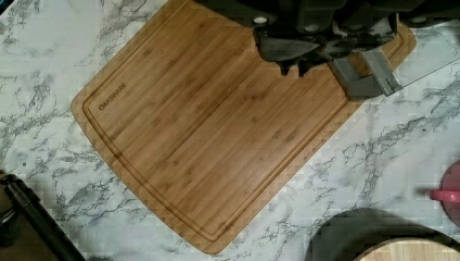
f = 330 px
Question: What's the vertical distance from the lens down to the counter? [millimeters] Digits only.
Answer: 460

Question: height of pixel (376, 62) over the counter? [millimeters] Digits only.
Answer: 75

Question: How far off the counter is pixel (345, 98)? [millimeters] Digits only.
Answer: 16

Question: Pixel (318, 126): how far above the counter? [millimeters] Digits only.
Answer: 16

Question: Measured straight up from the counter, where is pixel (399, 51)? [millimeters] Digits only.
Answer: 18

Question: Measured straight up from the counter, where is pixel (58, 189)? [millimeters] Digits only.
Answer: 0

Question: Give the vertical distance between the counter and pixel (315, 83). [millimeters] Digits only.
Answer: 15

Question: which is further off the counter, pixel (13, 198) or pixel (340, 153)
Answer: pixel (13, 198)

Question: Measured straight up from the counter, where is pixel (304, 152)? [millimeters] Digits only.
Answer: 17

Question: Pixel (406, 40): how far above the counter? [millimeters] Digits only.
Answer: 18

